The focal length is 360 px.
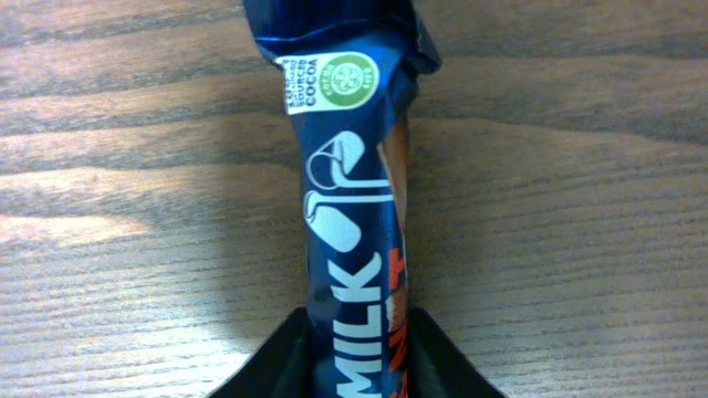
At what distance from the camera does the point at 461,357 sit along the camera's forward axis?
6.7 centimetres

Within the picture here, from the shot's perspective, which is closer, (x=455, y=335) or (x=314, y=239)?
(x=314, y=239)

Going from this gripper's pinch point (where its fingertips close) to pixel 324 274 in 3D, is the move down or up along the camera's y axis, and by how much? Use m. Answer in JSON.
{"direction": "up", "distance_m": 0.020}

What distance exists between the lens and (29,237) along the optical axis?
0.316 ft

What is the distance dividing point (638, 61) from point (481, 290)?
67 millimetres

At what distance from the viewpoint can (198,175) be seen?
0.09 m

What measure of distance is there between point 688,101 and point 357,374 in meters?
0.10

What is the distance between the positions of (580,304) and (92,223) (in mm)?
132

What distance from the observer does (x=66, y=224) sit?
95 millimetres

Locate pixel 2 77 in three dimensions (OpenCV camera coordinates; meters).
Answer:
(-0.088, -0.030, 0.089)

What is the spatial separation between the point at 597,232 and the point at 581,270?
0.01 meters

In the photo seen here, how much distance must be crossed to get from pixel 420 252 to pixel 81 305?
96 mm

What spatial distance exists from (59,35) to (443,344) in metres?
0.11

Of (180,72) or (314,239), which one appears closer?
(314,239)

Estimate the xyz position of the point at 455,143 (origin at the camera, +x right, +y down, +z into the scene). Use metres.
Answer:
(0.024, -0.014, 0.088)

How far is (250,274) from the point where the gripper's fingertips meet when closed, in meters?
0.03

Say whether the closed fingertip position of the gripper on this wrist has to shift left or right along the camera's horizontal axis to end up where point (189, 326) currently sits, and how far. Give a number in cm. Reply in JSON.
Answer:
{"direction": "left", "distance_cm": 4.6}

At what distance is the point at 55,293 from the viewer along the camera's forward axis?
99 millimetres

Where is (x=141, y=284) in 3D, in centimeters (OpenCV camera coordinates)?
(-5.9, 2.3, 9.8)

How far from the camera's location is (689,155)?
0.09 metres

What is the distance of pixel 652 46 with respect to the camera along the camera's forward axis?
0.272ft

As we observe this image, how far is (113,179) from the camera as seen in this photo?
0.09 meters

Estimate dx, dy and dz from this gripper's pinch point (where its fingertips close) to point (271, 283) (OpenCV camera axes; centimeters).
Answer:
(-2.2, -1.1, 0.1)

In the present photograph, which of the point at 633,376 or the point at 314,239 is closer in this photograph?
the point at 314,239

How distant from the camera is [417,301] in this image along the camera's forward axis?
0.316 feet
